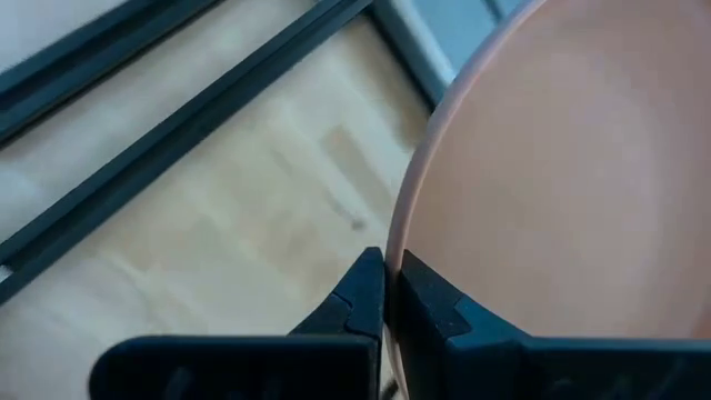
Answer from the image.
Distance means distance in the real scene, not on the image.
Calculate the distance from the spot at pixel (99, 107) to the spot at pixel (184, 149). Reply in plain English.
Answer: Best guess: 4.8 cm.
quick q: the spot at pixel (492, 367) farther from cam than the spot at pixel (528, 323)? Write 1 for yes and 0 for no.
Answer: 0
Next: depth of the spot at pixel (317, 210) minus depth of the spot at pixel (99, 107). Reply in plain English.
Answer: 6.2 cm.
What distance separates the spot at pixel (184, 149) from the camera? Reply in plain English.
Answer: Roughly 20.1 cm from the viewpoint.
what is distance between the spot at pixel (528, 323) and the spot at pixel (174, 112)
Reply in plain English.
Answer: Estimated: 20.0 cm.
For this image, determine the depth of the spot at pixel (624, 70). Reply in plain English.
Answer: About 12.4 cm.
